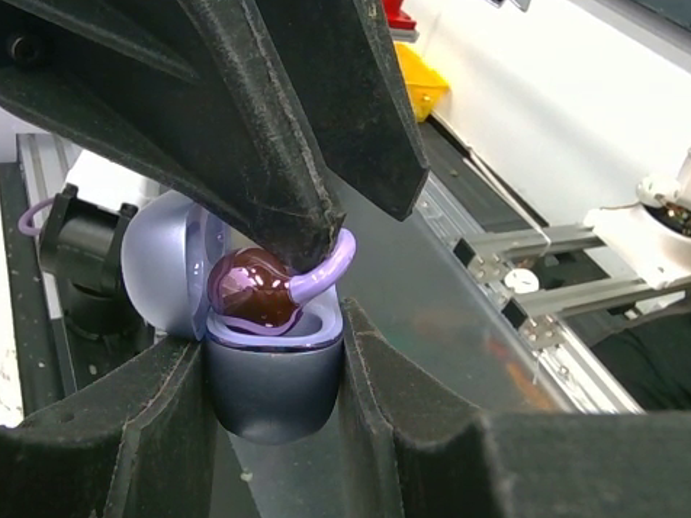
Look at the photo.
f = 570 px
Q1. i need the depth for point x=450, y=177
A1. About 2.634 m.

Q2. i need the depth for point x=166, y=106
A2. About 0.097 m.

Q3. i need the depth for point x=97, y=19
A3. About 0.091 m.

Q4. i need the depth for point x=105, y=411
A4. About 0.077 m.

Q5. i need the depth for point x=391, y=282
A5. About 0.705 m.

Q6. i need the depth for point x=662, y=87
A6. About 2.070 m.

